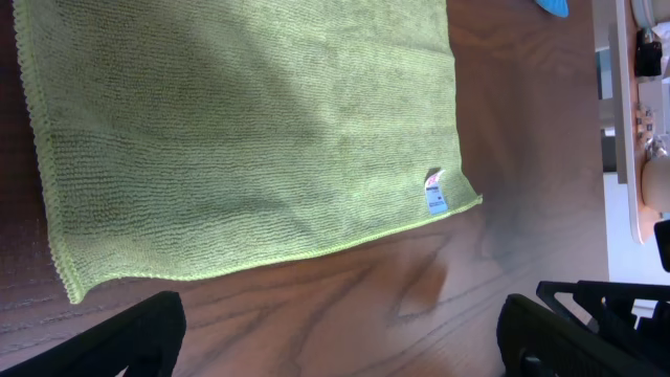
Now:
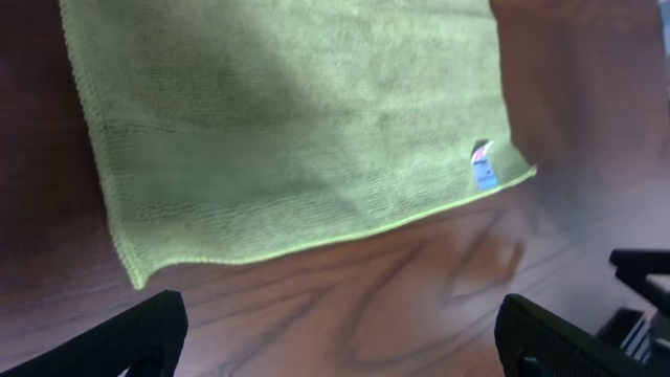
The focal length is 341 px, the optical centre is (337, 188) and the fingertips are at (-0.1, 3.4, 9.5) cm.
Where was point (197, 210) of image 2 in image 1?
[146, 226]
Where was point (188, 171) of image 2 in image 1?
[141, 184]
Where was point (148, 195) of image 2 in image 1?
[94, 208]
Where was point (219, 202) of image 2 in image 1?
[170, 218]
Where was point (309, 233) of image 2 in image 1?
[261, 251]
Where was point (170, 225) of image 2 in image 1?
[116, 240]
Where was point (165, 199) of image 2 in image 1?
[113, 213]
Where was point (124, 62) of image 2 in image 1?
[79, 69]
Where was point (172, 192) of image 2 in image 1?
[121, 206]
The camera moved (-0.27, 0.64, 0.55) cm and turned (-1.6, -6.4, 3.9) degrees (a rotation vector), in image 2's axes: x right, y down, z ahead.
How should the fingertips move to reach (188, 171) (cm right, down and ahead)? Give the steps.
Match in image 1: (141, 184)
Lens distortion: small
With the camera's turn undone = (141, 184) rotated by (1.6, 6.4, -3.9) degrees = (189, 186)
Shift in y = 186 - 171 = 15 px
Pixels from centre = 186 - 188 = -2 px
Depth = (focal length * move down - pixels from centre * move ahead) / shift = (341 * 0.64 - (-2) * 0.55) / 15 = (218.24 - (-1.1)) / 15 = 219.34 / 15 = 14.6 cm
Right of the camera = (x - centre x) * depth / focal length = (188 - 337) * 14.6 / 341 = -6.4 cm
Down from the camera = (y - centre y) * depth / focal length = (171 - 188) * 14.6 / 341 = -0.7 cm
From the fingertips = (right, down, depth) - fingertips = (-6.4, -0.7, 14.6) - (-0.1, 3.4, 9.5) = (-6.3, -4.1, 5.1) cm
Between the fingers? no
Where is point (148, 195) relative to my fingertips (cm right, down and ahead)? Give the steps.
Match in image 1: (94, 208)
Lens distortion: small
With the camera's turn undone = (94, 208) rotated by (1.6, 6.4, -3.9) degrees = (149, 212)
Shift in y = 212 - 195 = 17 px
Pixels from centre = 212 - 188 = 24 px
Depth = (focal length * move down - pixels from centre * move ahead) / shift = (341 * 0.64 - 24 * 0.55) / 17 = (218.24 - 13.2) / 17 = 205.04 / 17 = 12.1 cm
Right of the camera = (x - centre x) * depth / focal length = (148 - 337) * 12.1 / 341 = -6.7 cm
Down from the camera = (y - centre y) * depth / focal length = (195 - 188) * 12.1 / 341 = 0.2 cm
From the fingertips = (right, down, depth) - fingertips = (-6.7, 0.2, 12.1) - (-0.1, 3.4, 9.5) = (-6.6, -3.2, 2.6) cm
Between the fingers? no
